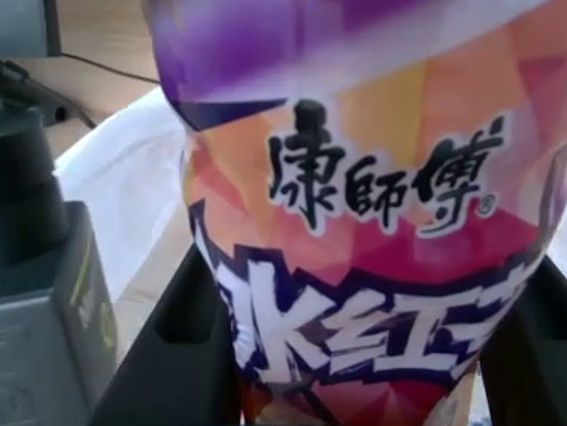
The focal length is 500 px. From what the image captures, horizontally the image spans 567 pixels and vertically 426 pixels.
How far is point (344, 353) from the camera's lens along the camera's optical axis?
7.1cm

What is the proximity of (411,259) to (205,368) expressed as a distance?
0.037m

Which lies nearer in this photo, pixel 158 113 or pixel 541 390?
pixel 541 390

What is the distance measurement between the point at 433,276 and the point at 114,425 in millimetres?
48

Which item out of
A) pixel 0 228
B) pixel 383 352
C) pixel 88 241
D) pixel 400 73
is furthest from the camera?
pixel 88 241

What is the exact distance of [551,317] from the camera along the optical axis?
85 mm

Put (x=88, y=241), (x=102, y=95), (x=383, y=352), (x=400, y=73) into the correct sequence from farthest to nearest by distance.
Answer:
(x=102, y=95)
(x=88, y=241)
(x=383, y=352)
(x=400, y=73)

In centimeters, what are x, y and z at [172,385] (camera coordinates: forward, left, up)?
(7.5, 1.6, -2.6)

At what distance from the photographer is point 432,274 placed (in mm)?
62

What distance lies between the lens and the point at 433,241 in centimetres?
6.0

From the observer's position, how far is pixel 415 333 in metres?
0.068

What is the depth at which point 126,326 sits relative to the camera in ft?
0.821

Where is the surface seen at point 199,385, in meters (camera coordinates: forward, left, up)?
(0.075, 0.012, -0.026)

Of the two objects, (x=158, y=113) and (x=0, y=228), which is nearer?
(x=0, y=228)

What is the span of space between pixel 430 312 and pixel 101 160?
0.199m

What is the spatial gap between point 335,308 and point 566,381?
0.122 feet

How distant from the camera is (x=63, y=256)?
14.0 cm

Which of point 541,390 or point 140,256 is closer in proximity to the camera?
point 541,390

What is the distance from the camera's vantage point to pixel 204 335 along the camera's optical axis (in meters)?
0.088

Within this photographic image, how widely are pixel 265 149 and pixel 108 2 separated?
53.9 cm

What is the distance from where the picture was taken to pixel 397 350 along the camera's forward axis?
70mm

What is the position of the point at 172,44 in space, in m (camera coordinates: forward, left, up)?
(0.055, 0.012, 0.018)

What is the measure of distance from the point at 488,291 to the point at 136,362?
54 mm
